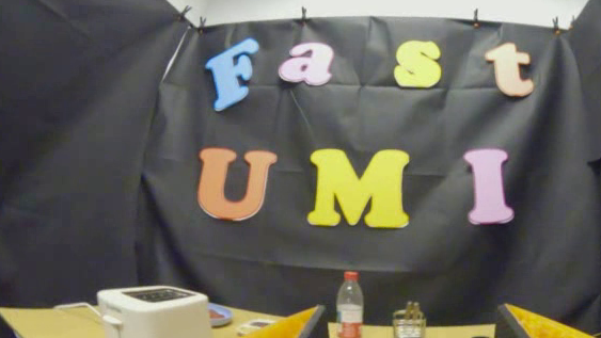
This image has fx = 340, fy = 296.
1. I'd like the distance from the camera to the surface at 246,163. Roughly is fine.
About 134 cm.
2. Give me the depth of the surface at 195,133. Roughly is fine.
About 143 cm.
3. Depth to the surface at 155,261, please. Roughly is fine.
About 127 cm.
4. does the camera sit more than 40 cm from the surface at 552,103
Yes.
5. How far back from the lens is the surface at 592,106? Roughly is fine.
About 88 cm.
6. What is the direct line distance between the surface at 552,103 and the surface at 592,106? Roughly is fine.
About 17 cm.
